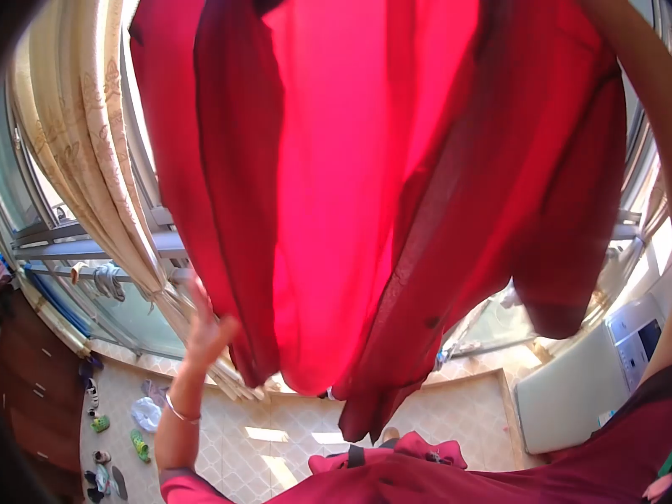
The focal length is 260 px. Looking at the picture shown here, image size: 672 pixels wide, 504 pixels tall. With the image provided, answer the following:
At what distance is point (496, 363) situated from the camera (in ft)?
3.951

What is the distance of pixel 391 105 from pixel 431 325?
0.188 meters

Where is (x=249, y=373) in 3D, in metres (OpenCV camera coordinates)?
(-0.150, 0.205, 0.385)

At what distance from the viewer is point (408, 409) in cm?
118.6

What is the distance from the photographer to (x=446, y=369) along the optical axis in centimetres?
122.9

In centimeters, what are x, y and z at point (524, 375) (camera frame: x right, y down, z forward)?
(114.1, 78.3, 114.1)

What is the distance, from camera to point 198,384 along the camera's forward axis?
278mm

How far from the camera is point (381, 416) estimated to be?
1.063ft

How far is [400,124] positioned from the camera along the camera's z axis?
0.152 meters

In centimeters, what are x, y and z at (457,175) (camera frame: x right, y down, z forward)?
(8.0, -5.1, 15.2)

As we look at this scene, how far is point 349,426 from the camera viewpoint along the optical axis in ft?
1.125

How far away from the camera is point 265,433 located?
1092mm

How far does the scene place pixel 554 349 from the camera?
1001 millimetres
